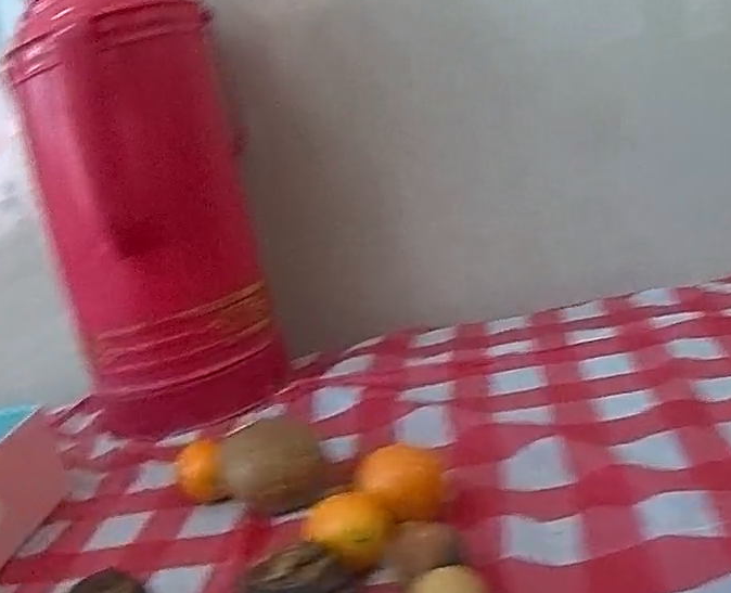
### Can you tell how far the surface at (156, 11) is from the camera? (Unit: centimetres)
It's 50.2 centimetres away.

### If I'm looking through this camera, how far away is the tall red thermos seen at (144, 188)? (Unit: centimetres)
It's 50.5 centimetres away.

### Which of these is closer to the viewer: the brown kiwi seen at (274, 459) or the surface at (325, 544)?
The surface at (325, 544) is closest.

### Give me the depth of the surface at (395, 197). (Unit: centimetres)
I'd say 64.4 centimetres.

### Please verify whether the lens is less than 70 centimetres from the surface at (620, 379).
Yes

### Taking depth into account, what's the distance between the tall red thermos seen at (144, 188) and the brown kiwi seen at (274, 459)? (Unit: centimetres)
approx 22.1 centimetres

